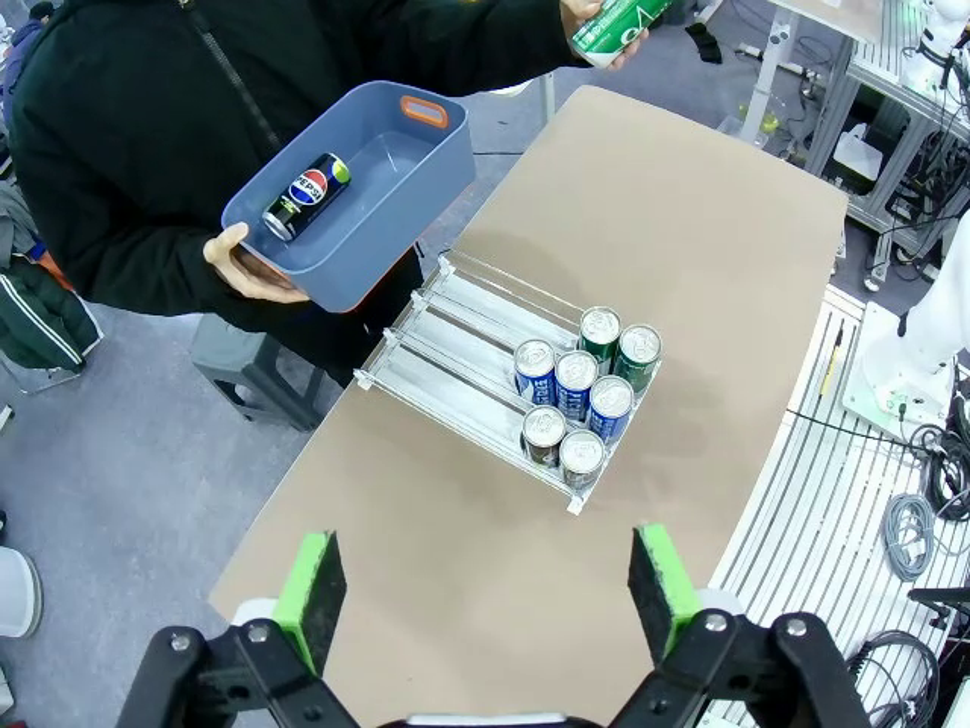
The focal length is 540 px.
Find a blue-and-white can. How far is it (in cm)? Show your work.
Pixel: (611, 398)
Endpoints: (591, 408), (630, 411)
Apparent size = sqrt((630 - 591)**2 + (411 - 408)**2) = 39 px
Physical size ~ 4.7 cm
Distance from the camera = focal length * physical size / apparent size = 540 * 4.7 / 39 = 65.1 cm
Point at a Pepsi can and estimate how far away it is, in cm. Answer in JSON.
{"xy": [308, 196], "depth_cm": 61.7}
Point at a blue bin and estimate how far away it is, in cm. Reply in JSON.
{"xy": [402, 137], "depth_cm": 69.0}
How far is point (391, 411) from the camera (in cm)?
79.4
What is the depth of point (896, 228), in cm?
163.2
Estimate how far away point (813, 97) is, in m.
2.15
